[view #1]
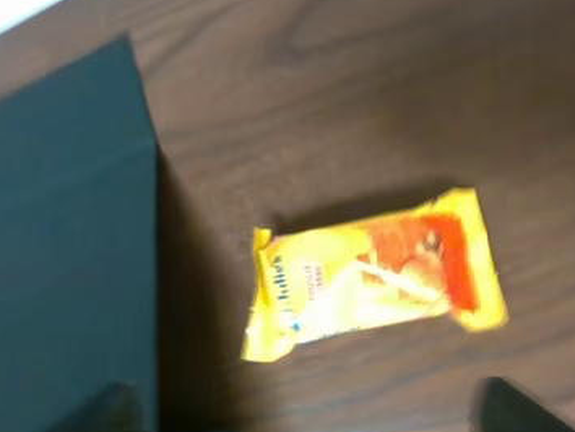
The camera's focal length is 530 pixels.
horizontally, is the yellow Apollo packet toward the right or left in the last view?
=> right
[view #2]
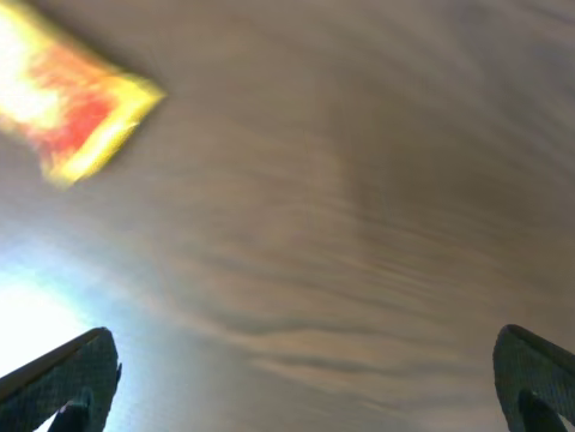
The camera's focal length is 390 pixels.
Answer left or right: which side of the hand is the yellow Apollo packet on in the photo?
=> left
